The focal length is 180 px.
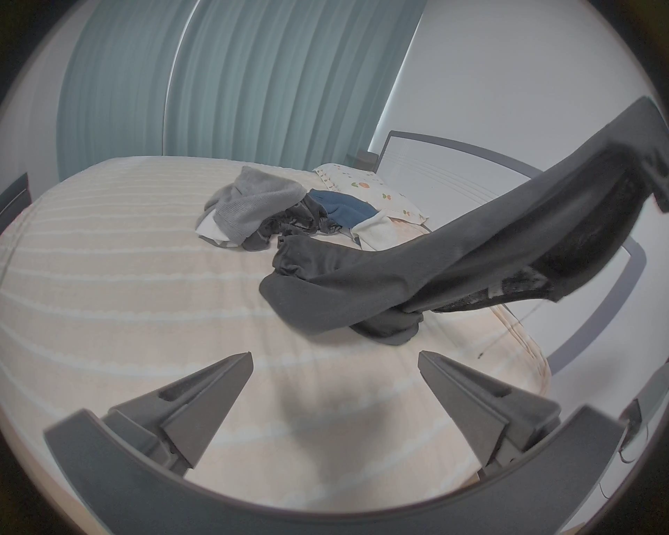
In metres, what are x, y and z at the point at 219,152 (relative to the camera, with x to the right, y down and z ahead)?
(-0.904, -0.905, 1.120)

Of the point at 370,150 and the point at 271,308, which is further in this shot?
the point at 370,150

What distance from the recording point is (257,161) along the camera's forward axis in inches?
49.84

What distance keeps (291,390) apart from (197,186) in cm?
69.4

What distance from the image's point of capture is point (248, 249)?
34.0cm

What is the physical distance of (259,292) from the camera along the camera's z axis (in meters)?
0.274

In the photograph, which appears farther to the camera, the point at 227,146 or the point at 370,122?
the point at 370,122

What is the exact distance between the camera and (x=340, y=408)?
0.572ft

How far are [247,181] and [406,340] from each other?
0.439 meters

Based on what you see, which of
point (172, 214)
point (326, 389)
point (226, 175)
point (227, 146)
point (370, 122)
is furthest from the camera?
point (370, 122)

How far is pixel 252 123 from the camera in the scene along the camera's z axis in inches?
41.60

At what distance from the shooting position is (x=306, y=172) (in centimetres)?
107.9

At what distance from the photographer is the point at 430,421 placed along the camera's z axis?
175 mm

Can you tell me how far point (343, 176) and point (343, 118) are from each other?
2.822 feet

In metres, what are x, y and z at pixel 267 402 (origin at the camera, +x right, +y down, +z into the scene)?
(-0.072, 0.146, 0.159)

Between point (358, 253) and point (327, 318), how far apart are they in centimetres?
20.6

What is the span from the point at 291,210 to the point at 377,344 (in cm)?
33.5

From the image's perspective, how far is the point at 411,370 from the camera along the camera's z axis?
236 mm

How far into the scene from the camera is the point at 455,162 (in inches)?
24.81

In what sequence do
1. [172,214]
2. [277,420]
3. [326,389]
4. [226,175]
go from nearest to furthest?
[277,420] → [326,389] → [172,214] → [226,175]

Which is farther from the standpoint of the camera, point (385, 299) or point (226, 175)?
point (226, 175)

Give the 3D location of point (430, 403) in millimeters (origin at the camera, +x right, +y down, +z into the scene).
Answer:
(135, 191, 197)

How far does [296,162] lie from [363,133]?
64.5 cm
